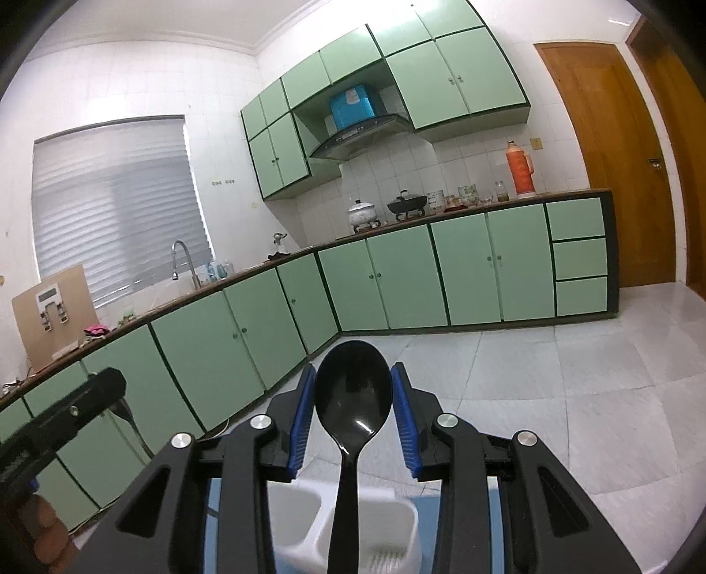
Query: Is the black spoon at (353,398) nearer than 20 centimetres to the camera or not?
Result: Yes.
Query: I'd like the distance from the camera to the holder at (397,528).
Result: 17 centimetres.
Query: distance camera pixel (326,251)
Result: 209 centimetres.
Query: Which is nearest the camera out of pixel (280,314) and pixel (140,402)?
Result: Pixel (140,402).
